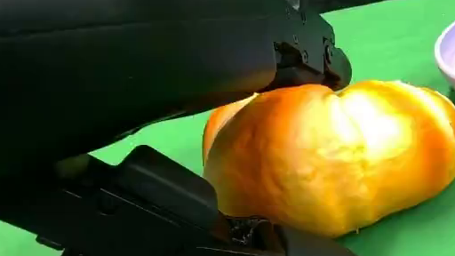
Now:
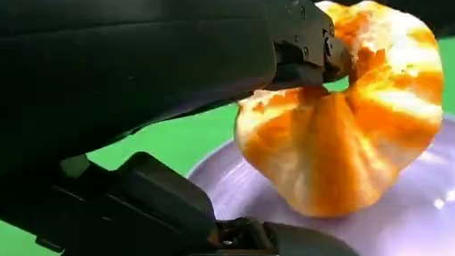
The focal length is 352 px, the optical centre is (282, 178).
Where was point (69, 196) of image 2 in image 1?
on the gripper
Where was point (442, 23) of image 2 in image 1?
out of view
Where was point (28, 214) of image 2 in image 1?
on the gripper
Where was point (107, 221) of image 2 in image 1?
on the gripper
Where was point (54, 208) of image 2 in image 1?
on the gripper
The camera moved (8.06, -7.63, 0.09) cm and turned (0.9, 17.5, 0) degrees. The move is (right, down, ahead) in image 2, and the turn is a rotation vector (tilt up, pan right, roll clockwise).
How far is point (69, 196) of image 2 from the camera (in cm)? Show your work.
In image 1: it moves with the camera, so can't triangulate
Depth ≈ 7.6 cm
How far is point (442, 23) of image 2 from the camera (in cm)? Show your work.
In image 1: out of view, so can't triangulate
Depth ≈ 72.3 cm
